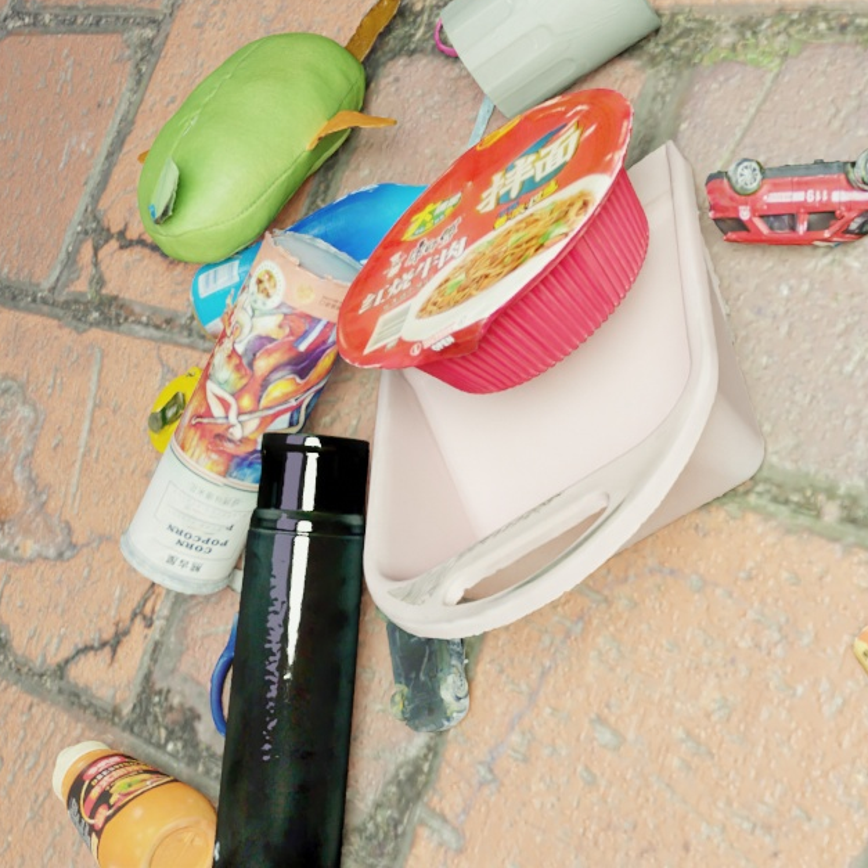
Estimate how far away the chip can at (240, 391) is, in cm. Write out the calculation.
Edges: (325, 241), (164, 588)
Real size parallel to the image plane ~ 22.6 cm
Size in the image = sqrt((325 - 164)**2 + (588 - 241)**2) = 383 px
Focal length ~ 1270 px
Distance from the camera = focal length * real size / size in the image = 1270 * 22.6 / 383 = 74.9 cm
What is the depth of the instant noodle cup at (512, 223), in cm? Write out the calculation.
Edges: (354, 365), (625, 96)
Real size parallel to the image plane ~ 19.5 cm
Size in the image = sqrt((625 - 354)**2 + (365 - 96)**2) = 382 px
Distance from the camera = focal length * real size / size in the image = 1270 * 19.5 / 382 = 64.8 cm
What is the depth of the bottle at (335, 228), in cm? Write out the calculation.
Edges: (192, 304), (424, 188)
Real size parallel to the image plane ~ 16.2 cm
Size in the image = sqrt((424 - 192)**2 + (304 - 188)**2) = 259 px
Distance from the camera = focal length * real size / size in the image = 1270 * 16.2 / 259 = 79.4 cm
